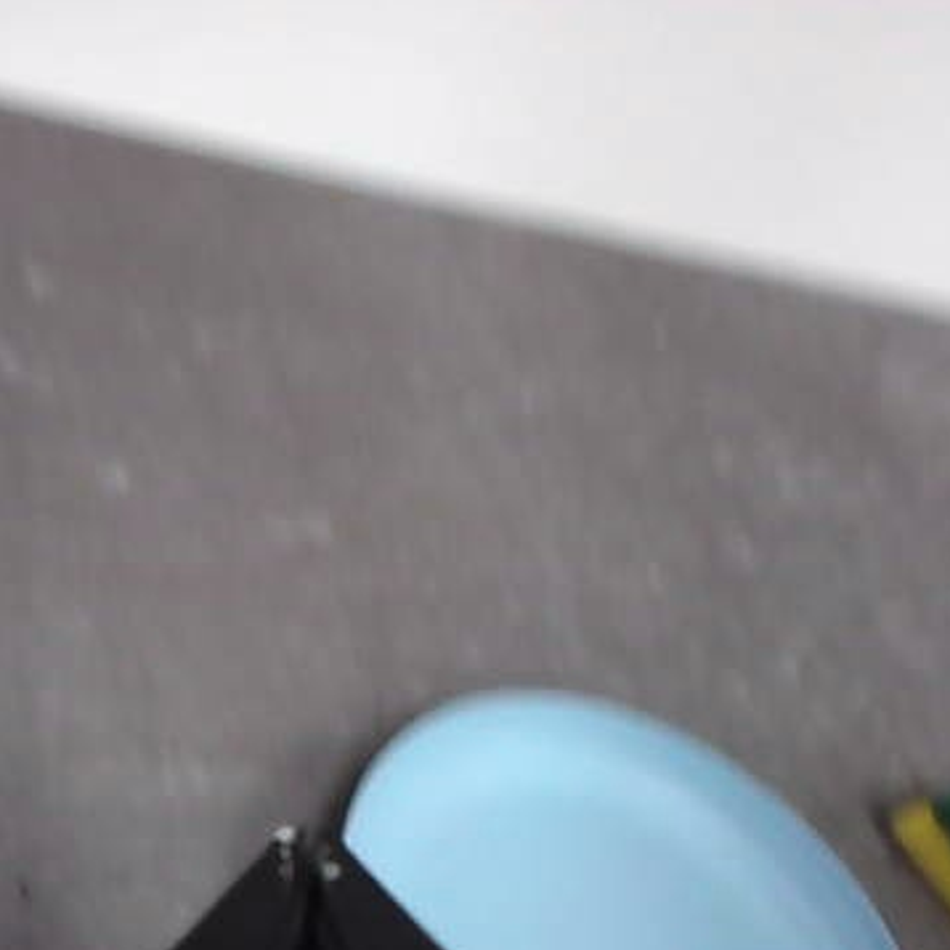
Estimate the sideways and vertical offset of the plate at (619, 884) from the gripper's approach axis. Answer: Right: 10.9 cm; down: 15.9 cm.
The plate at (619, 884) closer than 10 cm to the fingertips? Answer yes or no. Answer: No.
